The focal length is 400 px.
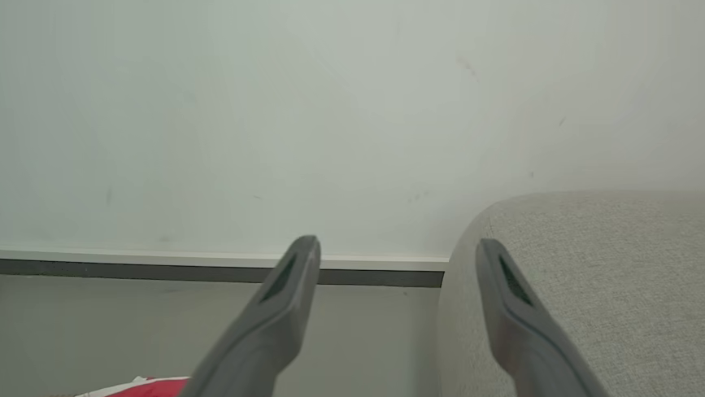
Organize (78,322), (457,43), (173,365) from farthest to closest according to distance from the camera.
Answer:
(78,322)
(173,365)
(457,43)

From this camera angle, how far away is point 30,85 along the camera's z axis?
69.8 centimetres

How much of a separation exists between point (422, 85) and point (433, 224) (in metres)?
0.253

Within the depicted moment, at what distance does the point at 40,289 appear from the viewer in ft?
2.810

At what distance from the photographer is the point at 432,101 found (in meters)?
0.626

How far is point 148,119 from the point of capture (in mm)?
702

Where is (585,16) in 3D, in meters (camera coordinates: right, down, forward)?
(0.332, -0.262, 0.539)

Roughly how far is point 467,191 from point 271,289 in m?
0.641

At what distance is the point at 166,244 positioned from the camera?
82.2cm

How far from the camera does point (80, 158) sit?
2.467 feet

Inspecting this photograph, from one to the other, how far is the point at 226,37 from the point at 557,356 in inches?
25.86

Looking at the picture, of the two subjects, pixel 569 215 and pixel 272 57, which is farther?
pixel 272 57

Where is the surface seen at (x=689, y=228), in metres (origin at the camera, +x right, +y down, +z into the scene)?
(0.300, 0.025, 0.313)

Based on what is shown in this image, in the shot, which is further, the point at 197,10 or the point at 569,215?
the point at 197,10

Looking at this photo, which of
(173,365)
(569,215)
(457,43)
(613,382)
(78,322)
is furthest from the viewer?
(78,322)

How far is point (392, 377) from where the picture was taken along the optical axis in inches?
24.44

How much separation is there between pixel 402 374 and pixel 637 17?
64.7 centimetres

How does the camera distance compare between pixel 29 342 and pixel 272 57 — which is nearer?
pixel 272 57

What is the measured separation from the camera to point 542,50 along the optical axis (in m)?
0.569

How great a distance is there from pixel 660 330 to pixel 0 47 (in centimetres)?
93.4

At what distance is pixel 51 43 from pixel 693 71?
3.247 feet

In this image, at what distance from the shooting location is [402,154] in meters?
0.673

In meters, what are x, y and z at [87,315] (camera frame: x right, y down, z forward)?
(-0.503, 0.223, 0.787)
